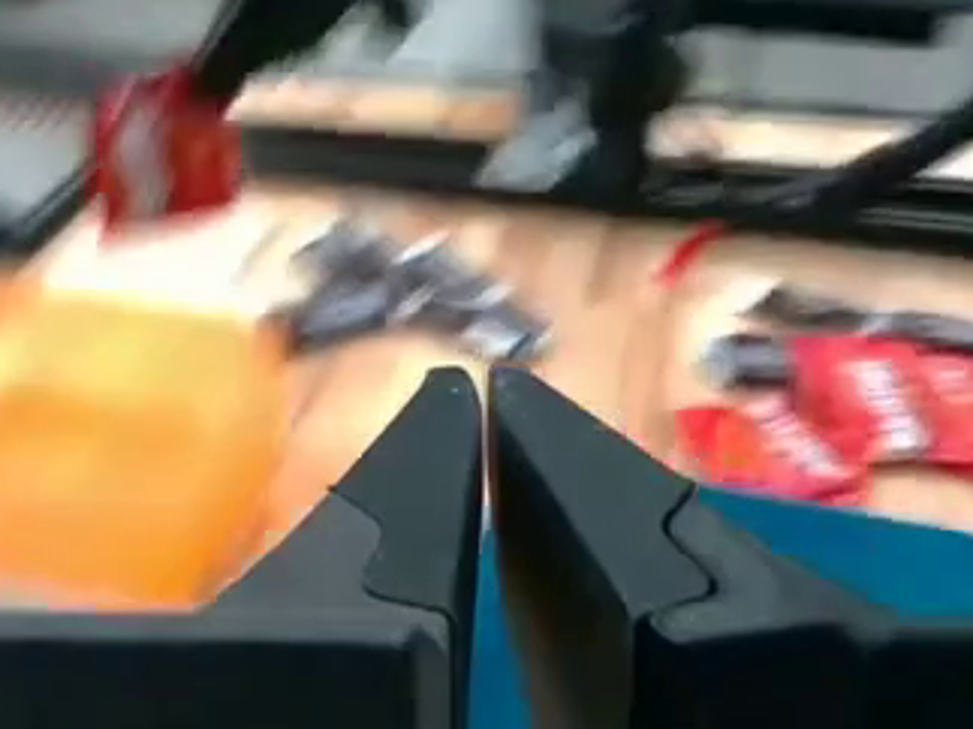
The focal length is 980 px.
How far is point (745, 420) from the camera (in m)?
0.472
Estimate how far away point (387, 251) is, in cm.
61.6
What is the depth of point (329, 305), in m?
0.575
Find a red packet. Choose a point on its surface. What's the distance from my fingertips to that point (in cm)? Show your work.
Where the fingertips would meet: pixel (484, 408), depth: about 11.0 cm
Red packet: pixel (757, 453), depth: about 45.6 cm
Forward = object depth - fingertip depth = 45.6 - 11.0 = 34.6 cm
Right of the fingertips: about 16.0 cm
Down from the fingertips: about 8.2 cm
Total distance = sqrt(forward^2 + right^2 + down^2) = sqrt(34.6^2 + 16.0^2 + 8.2^2) = 39.0 cm
